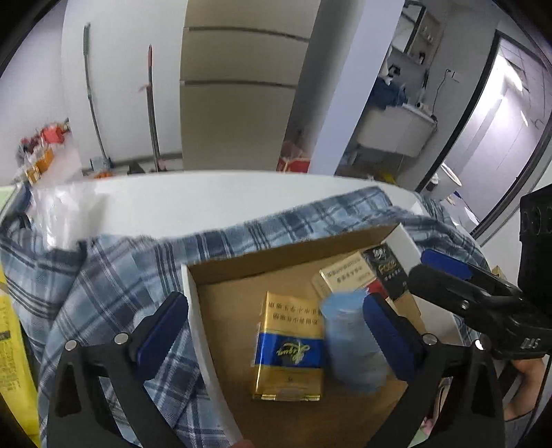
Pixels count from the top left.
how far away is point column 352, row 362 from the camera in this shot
About 12.8cm.

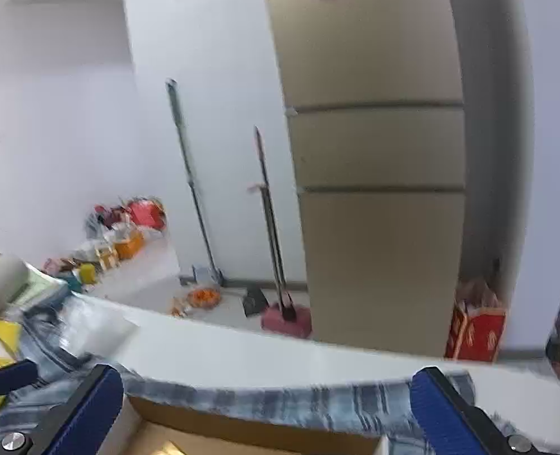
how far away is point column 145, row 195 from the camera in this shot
About 336.9cm.

